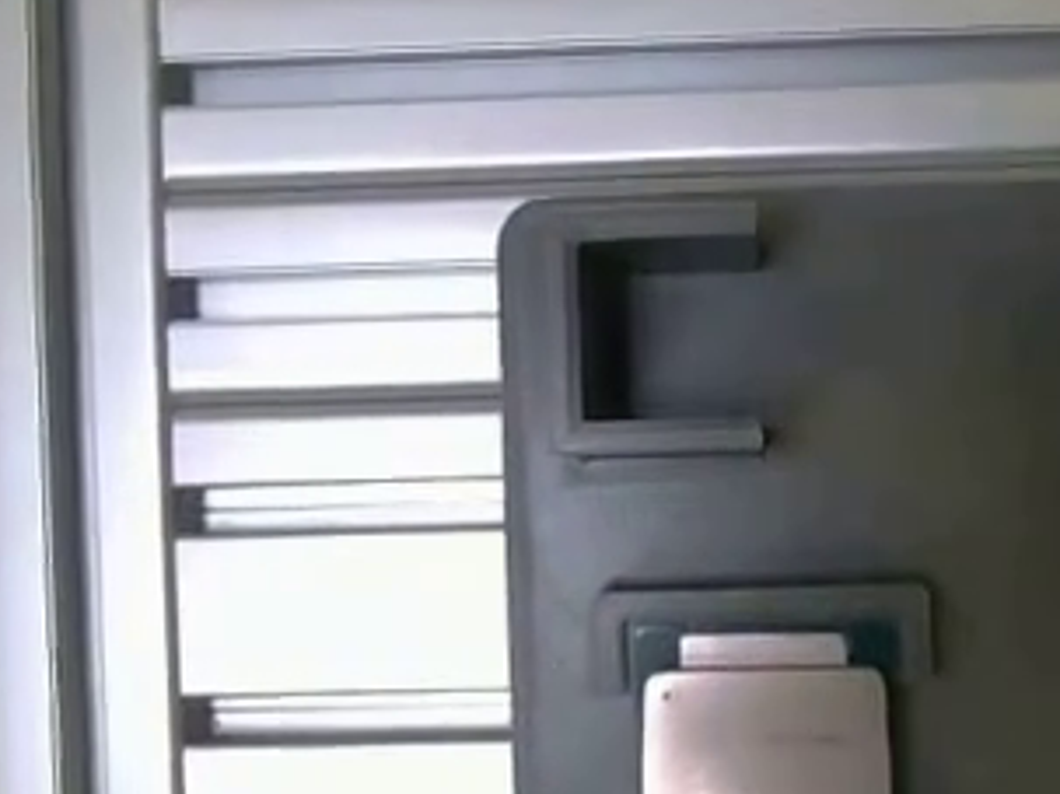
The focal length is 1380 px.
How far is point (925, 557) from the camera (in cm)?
24.6
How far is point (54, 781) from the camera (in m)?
0.26
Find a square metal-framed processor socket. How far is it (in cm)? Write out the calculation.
Location: (764, 760)
Edge pixels: (641, 790), (890, 790)
Span in pixels = 890 - 641 = 249 px
Real span ~ 4.2 cm
Distance from the camera = focal length * real span / span in pixels = 1380 * 4.2 / 249 = 23.3 cm
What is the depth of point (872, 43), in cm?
25.2
